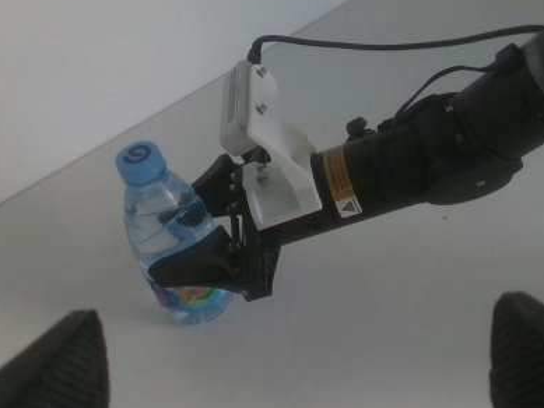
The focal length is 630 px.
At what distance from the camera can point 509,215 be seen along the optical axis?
56.0 cm

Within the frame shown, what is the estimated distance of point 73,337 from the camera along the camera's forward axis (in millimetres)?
104

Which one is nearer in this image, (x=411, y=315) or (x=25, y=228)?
(x=411, y=315)

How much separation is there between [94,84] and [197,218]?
295 millimetres

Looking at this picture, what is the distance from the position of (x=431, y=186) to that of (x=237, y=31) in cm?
43.4

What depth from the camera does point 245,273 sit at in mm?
459

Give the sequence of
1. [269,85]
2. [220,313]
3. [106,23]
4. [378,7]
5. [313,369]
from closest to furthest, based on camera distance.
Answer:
[269,85]
[313,369]
[220,313]
[106,23]
[378,7]

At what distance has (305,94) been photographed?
0.733 meters

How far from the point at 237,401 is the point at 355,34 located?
0.502 m

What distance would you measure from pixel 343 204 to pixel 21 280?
345 mm

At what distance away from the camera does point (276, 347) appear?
508 mm

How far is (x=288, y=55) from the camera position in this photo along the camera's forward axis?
31.33 inches

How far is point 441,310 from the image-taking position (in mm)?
506

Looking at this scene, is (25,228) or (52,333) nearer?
(52,333)

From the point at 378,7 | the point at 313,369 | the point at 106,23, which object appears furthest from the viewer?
the point at 378,7

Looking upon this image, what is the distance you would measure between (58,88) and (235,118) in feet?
1.081

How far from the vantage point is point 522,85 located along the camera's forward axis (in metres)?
0.352

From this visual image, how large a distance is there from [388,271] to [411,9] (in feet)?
1.386

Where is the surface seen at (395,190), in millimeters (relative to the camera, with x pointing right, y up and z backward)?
(80, 9, -408)

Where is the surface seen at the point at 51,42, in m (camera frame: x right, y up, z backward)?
(-0.214, 0.157, -0.617)

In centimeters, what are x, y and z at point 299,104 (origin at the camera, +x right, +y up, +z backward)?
(3.2, 11.5, -72.2)

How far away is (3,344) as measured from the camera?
1.821 ft

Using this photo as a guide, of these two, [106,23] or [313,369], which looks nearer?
[313,369]
